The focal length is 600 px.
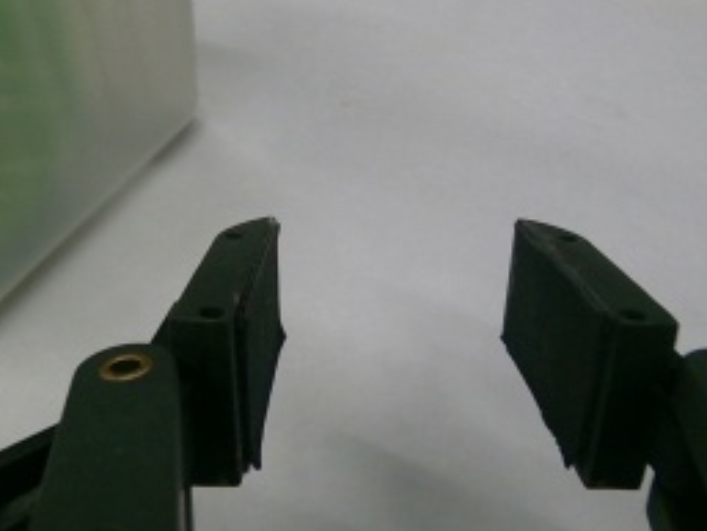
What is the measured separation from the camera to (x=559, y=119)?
221 millimetres

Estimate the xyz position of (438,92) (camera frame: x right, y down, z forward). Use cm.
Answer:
(3.3, -6.8, 23.3)

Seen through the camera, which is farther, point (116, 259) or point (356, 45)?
point (356, 45)

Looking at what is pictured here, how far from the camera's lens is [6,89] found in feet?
0.418

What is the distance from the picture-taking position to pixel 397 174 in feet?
0.646

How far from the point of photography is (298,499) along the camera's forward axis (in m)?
0.123

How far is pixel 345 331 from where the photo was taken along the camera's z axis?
153 mm

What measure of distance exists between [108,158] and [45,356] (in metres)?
0.058

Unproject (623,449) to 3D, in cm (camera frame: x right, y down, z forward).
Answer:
(3.5, 2.4, 7.8)

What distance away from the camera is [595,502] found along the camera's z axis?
12.5 cm

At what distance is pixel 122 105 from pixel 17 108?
0.124ft

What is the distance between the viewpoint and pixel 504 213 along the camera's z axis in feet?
0.608

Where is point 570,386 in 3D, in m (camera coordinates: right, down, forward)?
(0.029, 0.016, 0.082)

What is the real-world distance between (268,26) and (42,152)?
0.154 m

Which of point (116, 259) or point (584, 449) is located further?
point (116, 259)

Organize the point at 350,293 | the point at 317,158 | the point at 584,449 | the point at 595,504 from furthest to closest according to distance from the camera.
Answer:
the point at 317,158 → the point at 350,293 → the point at 595,504 → the point at 584,449

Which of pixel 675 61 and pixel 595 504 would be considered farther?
pixel 675 61

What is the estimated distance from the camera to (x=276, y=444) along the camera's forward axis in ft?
0.431

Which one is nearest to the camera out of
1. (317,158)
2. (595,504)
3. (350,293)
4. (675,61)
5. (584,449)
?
(584,449)

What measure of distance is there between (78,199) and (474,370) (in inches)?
4.55

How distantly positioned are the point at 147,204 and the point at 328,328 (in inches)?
2.92

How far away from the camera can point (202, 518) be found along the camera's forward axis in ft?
0.394

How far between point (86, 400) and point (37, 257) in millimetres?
109
